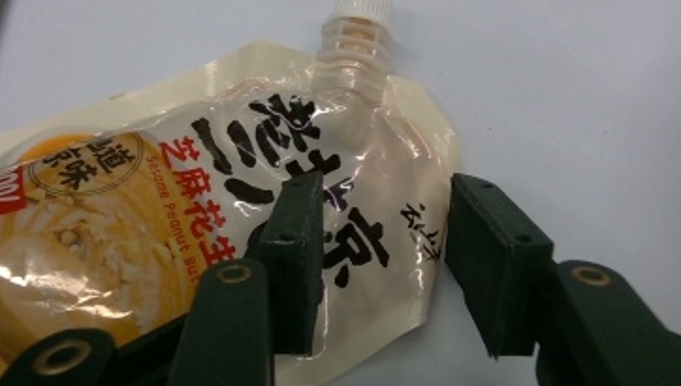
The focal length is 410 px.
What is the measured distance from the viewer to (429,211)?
0.093 m

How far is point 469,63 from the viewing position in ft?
0.444

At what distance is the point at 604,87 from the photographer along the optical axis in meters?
0.134

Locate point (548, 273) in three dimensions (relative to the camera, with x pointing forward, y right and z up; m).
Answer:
(0.069, 0.035, -0.014)

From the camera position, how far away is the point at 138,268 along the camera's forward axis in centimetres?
9.2

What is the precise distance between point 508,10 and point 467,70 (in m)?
0.034

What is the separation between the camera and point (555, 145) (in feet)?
0.408

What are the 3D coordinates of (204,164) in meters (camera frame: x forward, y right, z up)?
(0.109, -0.036, 0.008)

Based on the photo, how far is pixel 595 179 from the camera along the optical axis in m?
0.120

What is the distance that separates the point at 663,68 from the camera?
13.8 centimetres

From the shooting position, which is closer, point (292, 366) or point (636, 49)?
point (292, 366)

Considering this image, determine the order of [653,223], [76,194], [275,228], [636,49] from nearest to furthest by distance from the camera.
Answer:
[275,228] → [76,194] → [653,223] → [636,49]

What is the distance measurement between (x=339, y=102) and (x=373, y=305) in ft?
0.183

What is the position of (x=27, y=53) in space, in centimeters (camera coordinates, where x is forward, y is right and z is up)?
(13.0, -10.0, 4.4)

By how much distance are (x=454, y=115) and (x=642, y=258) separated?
0.066 meters

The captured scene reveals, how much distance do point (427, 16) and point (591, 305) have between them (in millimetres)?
116

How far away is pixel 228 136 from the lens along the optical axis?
0.376ft

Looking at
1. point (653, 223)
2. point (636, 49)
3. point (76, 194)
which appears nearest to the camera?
point (76, 194)

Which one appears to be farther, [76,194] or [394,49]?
[394,49]

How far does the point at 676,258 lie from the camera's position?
4.41 inches

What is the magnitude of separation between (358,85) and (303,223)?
0.059 meters

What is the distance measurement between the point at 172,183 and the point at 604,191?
0.122 m

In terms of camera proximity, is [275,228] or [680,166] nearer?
[275,228]
